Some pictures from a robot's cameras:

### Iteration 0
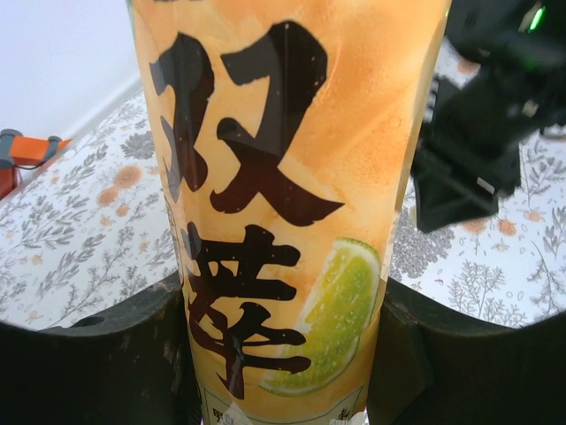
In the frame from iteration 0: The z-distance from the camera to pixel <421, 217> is 31.1 cm.
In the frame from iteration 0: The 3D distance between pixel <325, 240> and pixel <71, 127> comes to 65.4 cm.

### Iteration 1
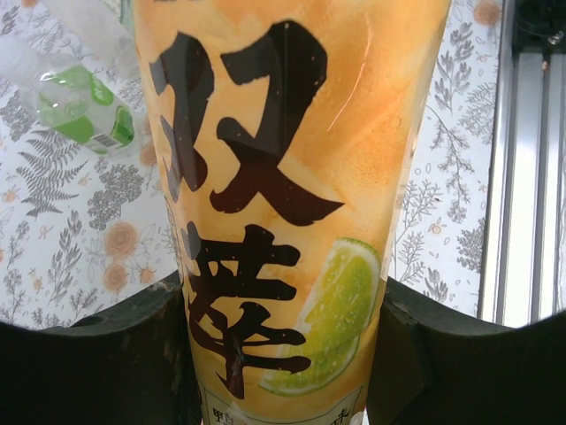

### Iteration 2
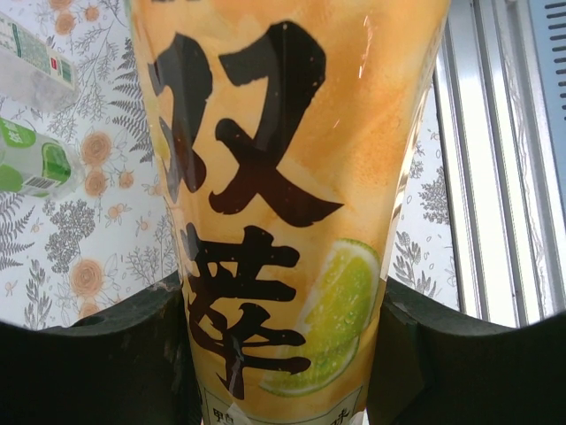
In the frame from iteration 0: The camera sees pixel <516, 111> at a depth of 21.2 cm.
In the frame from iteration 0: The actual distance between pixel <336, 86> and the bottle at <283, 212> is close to 2.3 cm.
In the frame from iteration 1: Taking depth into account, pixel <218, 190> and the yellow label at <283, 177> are 1.2 cm apart.
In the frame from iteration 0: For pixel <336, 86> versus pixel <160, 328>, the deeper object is pixel <160, 328>.
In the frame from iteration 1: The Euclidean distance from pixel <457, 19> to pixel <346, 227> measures 43.5 cm.
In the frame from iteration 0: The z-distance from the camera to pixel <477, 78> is 22.8 cm.
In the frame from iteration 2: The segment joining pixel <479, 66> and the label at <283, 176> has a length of 35.6 cm.
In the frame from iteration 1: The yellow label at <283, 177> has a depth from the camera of 5.7 cm.
